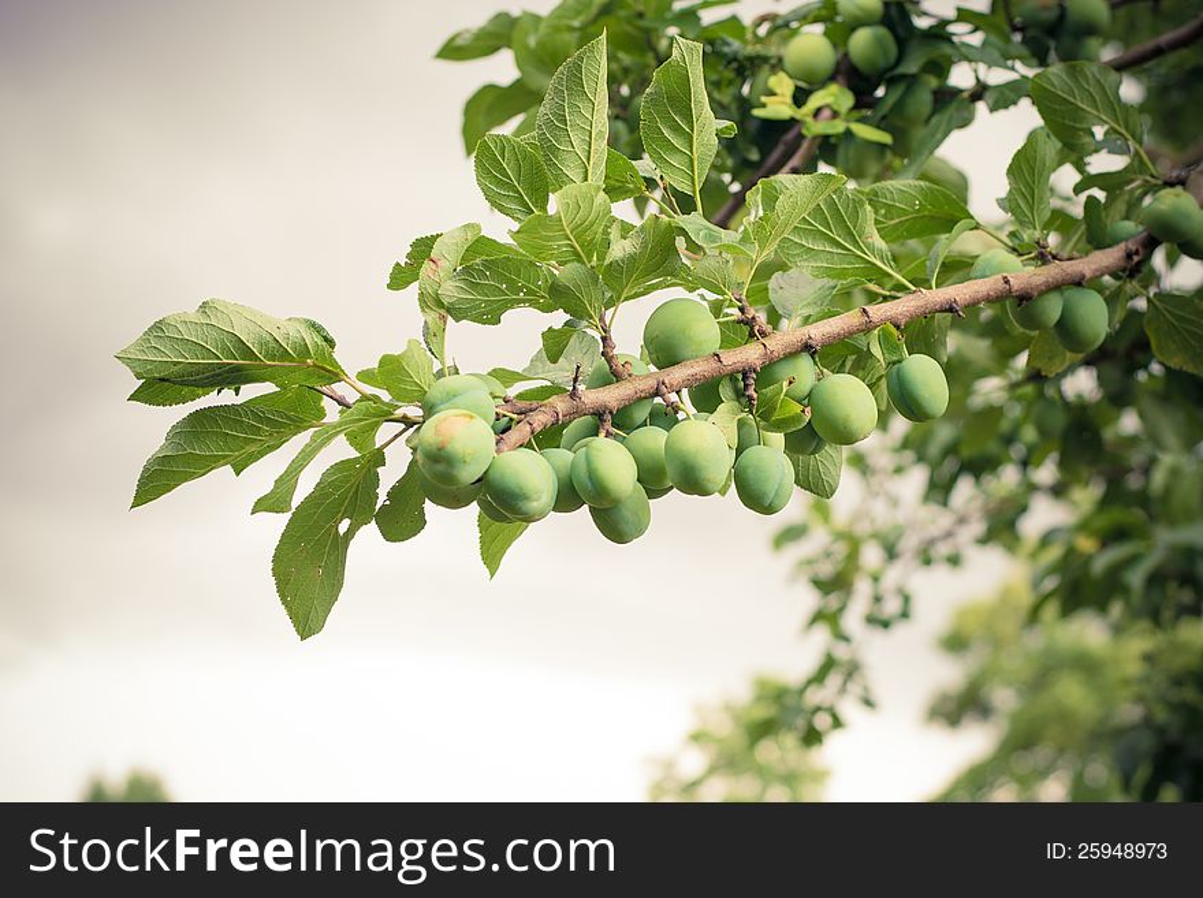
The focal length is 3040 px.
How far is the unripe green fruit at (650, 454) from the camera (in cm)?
129.5
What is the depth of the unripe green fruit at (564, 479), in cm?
129.1
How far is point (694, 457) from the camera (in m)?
1.274
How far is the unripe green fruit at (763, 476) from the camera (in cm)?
131.1
